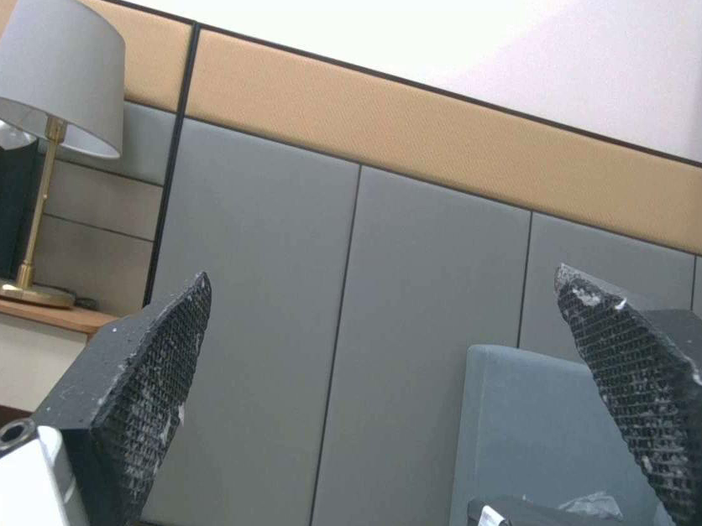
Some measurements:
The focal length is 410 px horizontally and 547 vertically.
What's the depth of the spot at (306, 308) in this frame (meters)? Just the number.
1.20
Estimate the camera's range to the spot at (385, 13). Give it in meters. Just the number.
1.39
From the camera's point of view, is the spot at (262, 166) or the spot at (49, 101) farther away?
spot at (262, 166)
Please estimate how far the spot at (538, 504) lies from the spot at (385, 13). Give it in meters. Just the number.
1.20
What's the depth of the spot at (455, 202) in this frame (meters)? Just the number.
1.24
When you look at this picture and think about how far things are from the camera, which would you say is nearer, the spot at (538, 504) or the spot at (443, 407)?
spot at (538, 504)
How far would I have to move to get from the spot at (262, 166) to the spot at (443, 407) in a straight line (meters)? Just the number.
0.76
